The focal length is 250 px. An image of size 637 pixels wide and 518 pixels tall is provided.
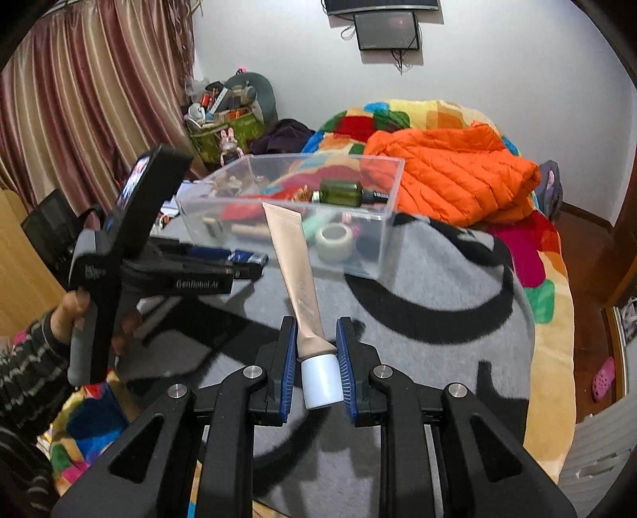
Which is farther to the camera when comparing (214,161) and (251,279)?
(214,161)

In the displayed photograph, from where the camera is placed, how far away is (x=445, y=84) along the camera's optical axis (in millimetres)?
1106

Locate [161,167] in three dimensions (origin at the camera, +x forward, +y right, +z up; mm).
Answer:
(130, -99, 63)

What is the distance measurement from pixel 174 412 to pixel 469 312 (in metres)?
0.223

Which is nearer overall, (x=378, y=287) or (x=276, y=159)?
(x=378, y=287)

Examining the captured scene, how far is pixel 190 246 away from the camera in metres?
0.241

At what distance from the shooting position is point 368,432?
12.9cm

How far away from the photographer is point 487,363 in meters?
0.146

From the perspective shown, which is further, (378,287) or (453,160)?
(453,160)

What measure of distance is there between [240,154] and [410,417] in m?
1.387

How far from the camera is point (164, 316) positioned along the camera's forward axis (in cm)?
22.1

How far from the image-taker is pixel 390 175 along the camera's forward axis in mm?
305

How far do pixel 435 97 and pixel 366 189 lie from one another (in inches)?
60.84

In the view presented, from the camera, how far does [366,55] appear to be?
1.182m

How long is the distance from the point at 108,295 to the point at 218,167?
2047mm

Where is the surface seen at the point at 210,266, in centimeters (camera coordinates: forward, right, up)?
(17.4, -7.8, -0.2)

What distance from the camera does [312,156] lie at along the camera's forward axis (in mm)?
334
